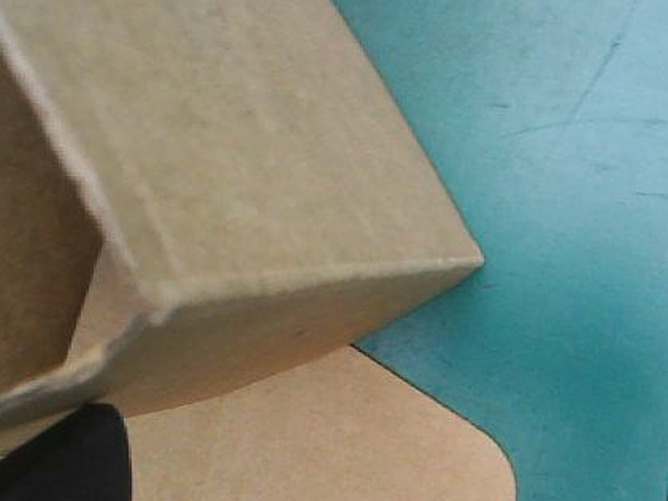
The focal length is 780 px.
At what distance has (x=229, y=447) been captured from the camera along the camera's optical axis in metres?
0.26

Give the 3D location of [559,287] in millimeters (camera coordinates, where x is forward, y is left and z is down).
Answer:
(230, -67, 11)

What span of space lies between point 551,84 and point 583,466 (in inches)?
4.50

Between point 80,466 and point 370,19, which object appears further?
point 370,19

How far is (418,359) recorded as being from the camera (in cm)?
24.3

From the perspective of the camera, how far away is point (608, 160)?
226mm

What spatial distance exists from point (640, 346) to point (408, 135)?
0.09 meters

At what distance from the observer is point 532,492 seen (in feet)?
0.76

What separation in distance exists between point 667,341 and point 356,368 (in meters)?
0.09

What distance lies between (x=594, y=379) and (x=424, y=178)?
0.256 feet

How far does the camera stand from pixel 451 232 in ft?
0.70

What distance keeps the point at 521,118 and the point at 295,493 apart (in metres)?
0.14

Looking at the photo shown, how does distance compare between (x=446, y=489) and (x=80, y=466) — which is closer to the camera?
(x=80, y=466)

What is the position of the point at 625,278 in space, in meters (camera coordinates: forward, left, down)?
(0.224, -0.085, 0.008)

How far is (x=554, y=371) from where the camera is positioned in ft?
0.76

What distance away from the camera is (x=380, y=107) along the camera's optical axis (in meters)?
0.22

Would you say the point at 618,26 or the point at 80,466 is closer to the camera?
the point at 80,466

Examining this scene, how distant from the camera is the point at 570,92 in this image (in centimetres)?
23.0

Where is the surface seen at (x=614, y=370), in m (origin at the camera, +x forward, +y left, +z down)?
(0.225, -0.082, 0.035)

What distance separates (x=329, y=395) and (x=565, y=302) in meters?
0.08

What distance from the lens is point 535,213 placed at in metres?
0.23
